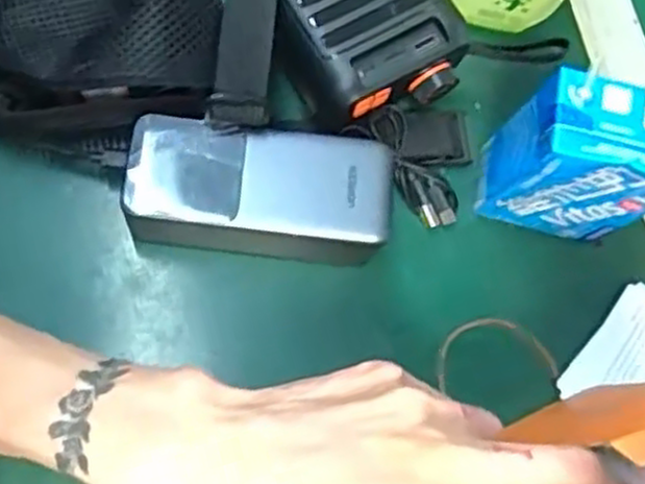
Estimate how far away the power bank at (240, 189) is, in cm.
40.8
